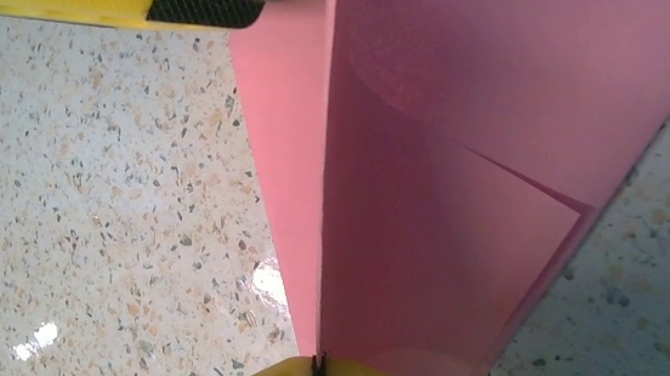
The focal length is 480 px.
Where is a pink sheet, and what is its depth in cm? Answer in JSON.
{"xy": [449, 120], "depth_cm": 9.9}
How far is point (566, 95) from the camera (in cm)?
8.9
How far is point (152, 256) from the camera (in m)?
0.14
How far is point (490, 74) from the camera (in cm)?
9.5
